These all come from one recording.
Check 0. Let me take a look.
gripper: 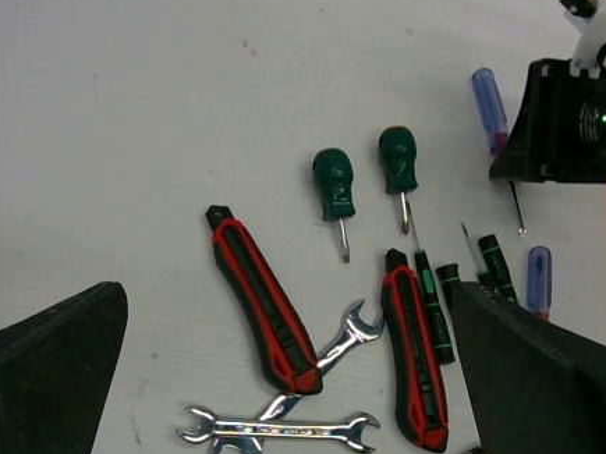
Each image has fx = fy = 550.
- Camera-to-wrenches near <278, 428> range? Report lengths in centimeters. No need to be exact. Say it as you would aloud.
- Thirty-eight centimetres.
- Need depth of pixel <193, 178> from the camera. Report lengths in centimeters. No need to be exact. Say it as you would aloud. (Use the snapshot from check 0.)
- Forty-three centimetres.
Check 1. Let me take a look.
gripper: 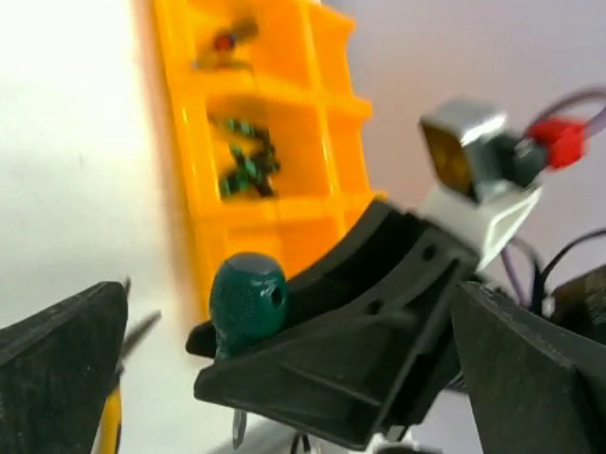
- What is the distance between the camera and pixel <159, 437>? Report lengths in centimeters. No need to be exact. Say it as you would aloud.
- Forty-five centimetres.
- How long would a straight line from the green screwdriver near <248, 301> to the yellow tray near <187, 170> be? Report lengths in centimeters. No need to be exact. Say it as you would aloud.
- Twenty-nine centimetres.
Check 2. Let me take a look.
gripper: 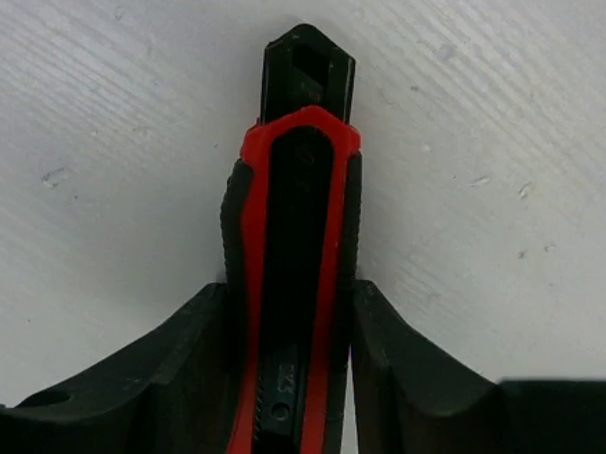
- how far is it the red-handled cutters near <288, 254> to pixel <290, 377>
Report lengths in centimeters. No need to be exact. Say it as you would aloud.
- Three centimetres.
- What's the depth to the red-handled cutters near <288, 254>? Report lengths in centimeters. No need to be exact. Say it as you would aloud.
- Twelve centimetres.
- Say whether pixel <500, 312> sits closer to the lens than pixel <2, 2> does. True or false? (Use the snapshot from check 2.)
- False.
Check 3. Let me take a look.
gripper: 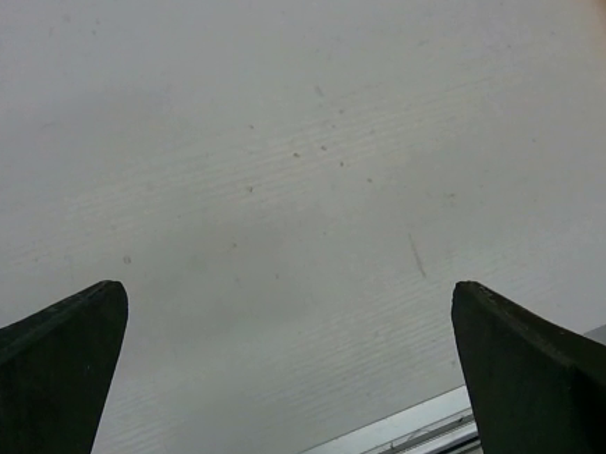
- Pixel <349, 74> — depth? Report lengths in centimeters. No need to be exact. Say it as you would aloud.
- Thirty-five centimetres.
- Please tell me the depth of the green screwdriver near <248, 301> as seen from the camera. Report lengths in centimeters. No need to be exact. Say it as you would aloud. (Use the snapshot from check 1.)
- Twenty-three centimetres.
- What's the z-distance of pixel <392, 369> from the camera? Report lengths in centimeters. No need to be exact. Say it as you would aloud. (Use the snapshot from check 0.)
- Forty-three centimetres.
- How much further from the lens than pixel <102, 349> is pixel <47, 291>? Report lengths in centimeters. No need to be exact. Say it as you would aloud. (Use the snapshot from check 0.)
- Twenty-four centimetres.
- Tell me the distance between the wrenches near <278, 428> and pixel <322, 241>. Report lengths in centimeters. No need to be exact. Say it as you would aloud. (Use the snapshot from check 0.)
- Fifteen centimetres.
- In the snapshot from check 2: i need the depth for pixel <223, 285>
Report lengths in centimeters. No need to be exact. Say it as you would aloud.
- Fourteen centimetres.
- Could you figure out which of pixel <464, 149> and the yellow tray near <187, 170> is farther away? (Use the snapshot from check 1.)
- The yellow tray near <187, 170>.
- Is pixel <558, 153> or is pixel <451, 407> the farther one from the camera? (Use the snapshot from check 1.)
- Pixel <451, 407>.
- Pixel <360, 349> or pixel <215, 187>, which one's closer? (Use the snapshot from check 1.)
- Pixel <360, 349>.
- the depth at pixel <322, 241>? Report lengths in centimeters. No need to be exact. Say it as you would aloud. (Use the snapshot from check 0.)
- Forty-five centimetres.
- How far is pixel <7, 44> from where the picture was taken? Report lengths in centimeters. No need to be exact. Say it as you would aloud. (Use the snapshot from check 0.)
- Forty-three centimetres.
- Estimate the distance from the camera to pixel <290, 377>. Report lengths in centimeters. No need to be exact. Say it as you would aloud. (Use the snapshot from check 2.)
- Thirteen centimetres.
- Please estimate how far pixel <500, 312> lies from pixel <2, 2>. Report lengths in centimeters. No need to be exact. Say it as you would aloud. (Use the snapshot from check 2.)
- Fifteen centimetres.
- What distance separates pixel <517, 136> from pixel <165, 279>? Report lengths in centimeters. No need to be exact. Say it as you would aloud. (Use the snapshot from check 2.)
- Ten centimetres.
